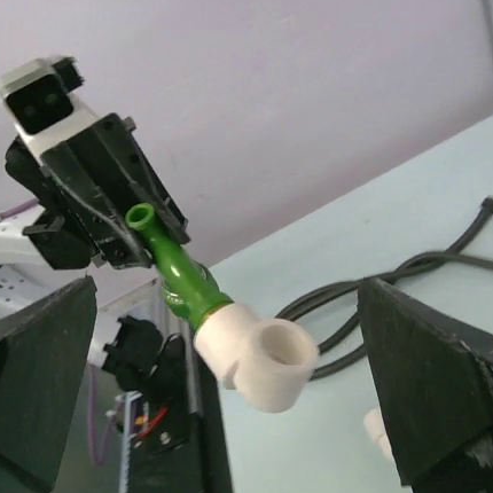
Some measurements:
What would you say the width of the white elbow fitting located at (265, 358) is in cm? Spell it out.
Four centimetres.
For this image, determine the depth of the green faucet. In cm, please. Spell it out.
Twenty-six centimetres.
